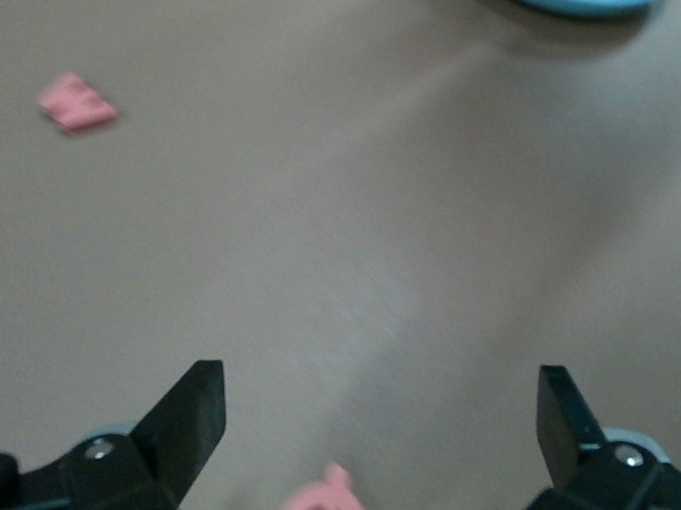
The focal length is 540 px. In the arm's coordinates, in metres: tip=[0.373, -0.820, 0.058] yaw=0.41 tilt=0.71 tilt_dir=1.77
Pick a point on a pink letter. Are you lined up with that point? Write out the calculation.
Pink letter: at (323, 495)
Where the gripper would land if it went straight down: (364, 430)
Offset right in the image ≈ -0.014 m
Offset up in the image ≈ -0.023 m
Image right, in the arm's axes = (cos(yaw), sin(yaw)) = (cos(0.41), sin(0.41)) = (0.917, 0.399)
Image up, in the arm's axes = (-sin(yaw), cos(yaw)) = (-0.399, 0.917)
Move = offset right × image right + offset up × image up = -0.014 × (0.917, 0.399) + (-0.023) × (-0.399, 0.917) = (-0.004, -0.027) m
Goal = tip + move = (0.373, -0.820) + (-0.004, -0.027) = (0.369, -0.847) m
Length of the move = √((-0.004)² + (-0.027)²) = 0.027 m
Lined up (within 0.02 m)? 0.027 ≥ 0.02, so no
